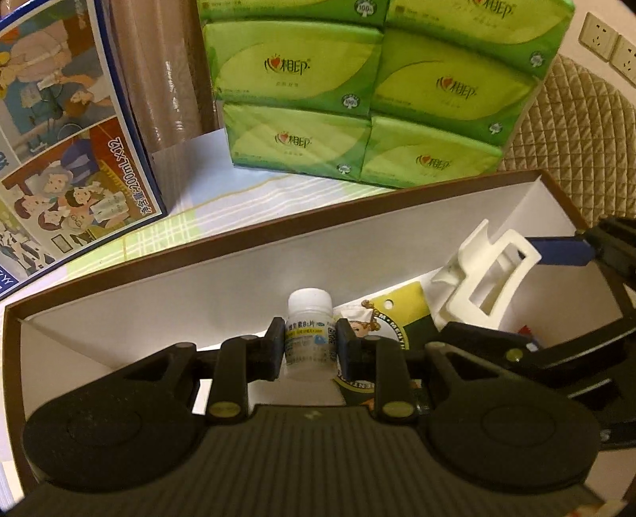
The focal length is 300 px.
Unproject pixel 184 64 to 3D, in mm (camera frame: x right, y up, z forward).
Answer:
(-477, 689, 853)

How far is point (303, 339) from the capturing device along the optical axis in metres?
0.132

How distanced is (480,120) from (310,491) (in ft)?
0.866

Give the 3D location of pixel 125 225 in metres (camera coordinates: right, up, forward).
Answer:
(-0.173, 0.024, 0.230)

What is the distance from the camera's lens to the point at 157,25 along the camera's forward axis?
2.121 feet

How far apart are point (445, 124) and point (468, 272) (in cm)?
14.0

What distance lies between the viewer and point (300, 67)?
7.38 inches

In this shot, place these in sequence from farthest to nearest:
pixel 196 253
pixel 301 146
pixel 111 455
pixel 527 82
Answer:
pixel 301 146 > pixel 527 82 > pixel 196 253 > pixel 111 455

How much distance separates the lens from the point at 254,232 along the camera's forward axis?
4.51 inches

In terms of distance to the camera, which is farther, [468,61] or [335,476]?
[468,61]

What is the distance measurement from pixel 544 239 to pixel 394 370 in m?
0.150

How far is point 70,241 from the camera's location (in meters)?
0.201

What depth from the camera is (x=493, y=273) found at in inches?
5.89

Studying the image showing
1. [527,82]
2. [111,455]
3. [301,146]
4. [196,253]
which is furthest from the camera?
[301,146]

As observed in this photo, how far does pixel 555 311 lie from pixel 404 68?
22.4cm

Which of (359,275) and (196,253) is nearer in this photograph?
(196,253)

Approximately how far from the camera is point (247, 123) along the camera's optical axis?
242 millimetres

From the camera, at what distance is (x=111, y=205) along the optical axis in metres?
0.204

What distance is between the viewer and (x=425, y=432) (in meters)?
0.051

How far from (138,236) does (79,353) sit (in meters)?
0.133

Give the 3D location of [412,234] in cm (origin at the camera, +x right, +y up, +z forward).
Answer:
(5.7, 1.0, 16.3)

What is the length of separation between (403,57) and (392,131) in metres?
0.071
